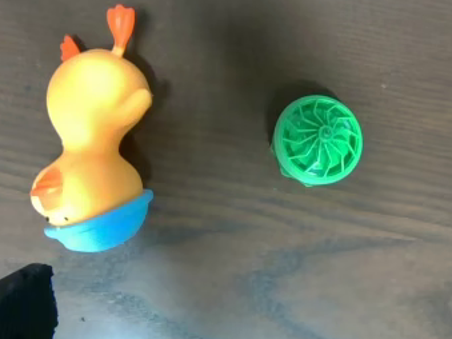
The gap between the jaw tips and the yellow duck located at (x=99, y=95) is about 15.3cm.
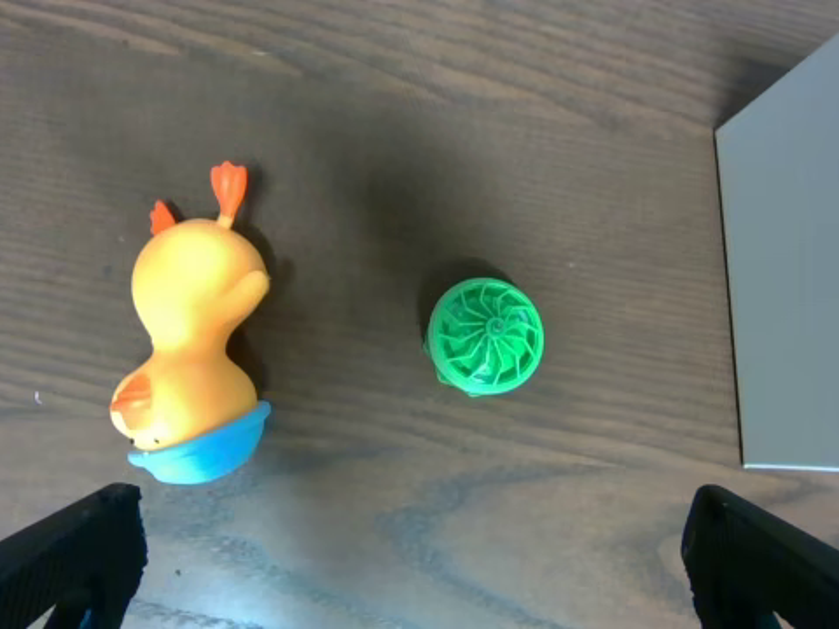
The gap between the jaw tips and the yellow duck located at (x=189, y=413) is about 13.2cm.
